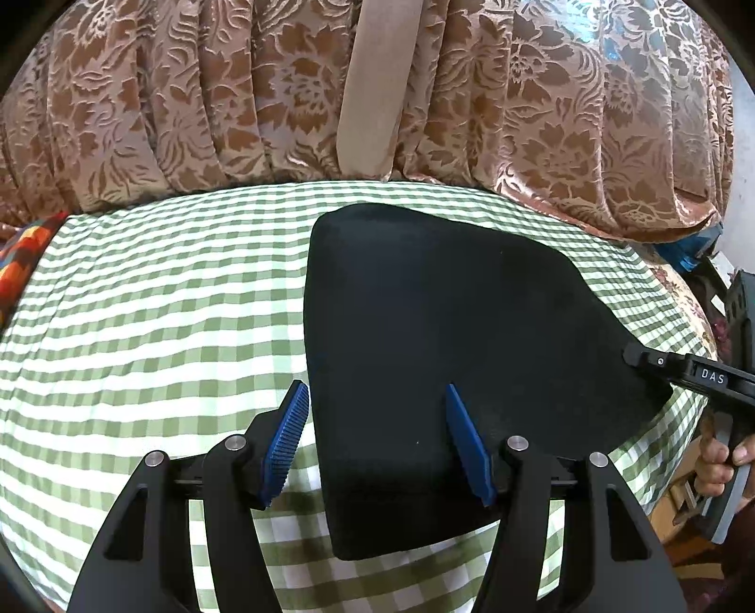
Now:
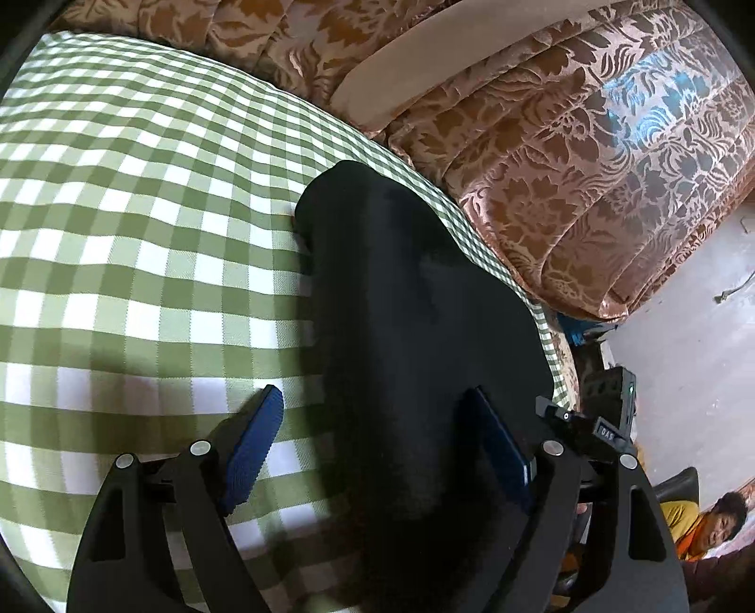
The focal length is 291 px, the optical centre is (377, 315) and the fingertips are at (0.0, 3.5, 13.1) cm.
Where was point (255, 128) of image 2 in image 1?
[283, 221]
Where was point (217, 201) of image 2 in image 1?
[262, 292]
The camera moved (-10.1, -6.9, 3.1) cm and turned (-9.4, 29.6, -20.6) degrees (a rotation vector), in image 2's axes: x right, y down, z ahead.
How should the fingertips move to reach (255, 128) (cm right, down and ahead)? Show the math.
In image 1: (283, 221)
Lens distortion: too large to triangulate
Depth by eye ≈ 19.0 cm
Right of the camera ≈ -10.2 cm
Down from the camera ≈ -15.6 cm
Offset = (right, down, depth) - fingertips = (-10.2, -15.6, 19.0) - (0.0, 3.5, 13.1) = (-10.2, -19.1, 5.9) cm
Between the fingers? no
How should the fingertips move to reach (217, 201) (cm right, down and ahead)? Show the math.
In image 1: (262, 292)
Lens distortion: too large to triangulate
Depth by eye ≈ 13.6 cm
Right of the camera ≈ -9.0 cm
Down from the camera ≈ -6.4 cm
Offset = (right, down, depth) - fingertips = (-9.0, -6.4, 13.6) - (0.0, 3.5, 13.1) = (-9.0, -9.9, 0.5) cm
Between the fingers? no
